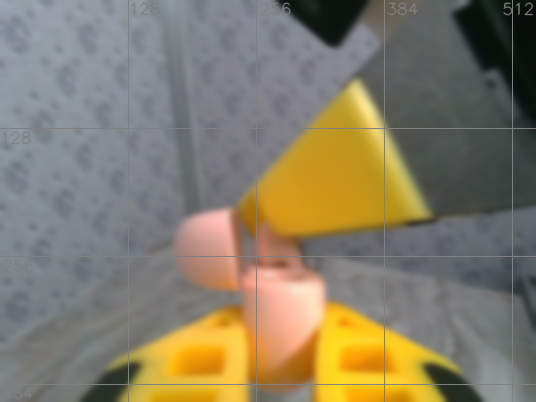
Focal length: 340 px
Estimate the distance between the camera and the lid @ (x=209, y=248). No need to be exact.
0.10 metres from the camera.
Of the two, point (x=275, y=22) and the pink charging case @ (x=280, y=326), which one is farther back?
Point (x=275, y=22), by depth.
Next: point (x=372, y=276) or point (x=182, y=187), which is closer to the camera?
Point (x=372, y=276) is in front.
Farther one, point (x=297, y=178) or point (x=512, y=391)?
I'd go with point (x=512, y=391).
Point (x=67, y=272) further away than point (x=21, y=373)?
Yes
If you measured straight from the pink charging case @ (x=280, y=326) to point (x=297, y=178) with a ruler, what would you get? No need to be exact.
Roughly 0.04 metres.
